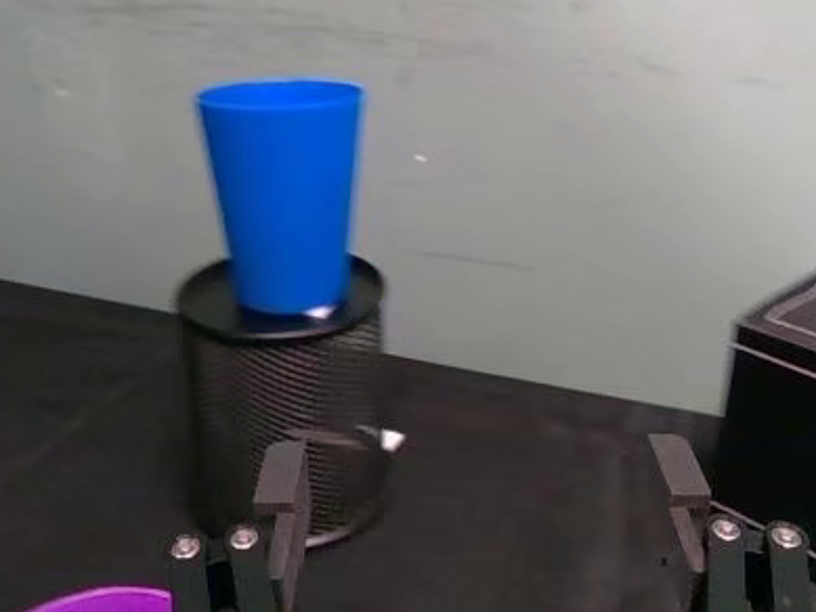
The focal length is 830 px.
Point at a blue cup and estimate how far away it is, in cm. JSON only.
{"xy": [280, 137], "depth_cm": 28.7}
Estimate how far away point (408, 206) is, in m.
0.758
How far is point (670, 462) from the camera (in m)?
0.154
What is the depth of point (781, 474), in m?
0.316
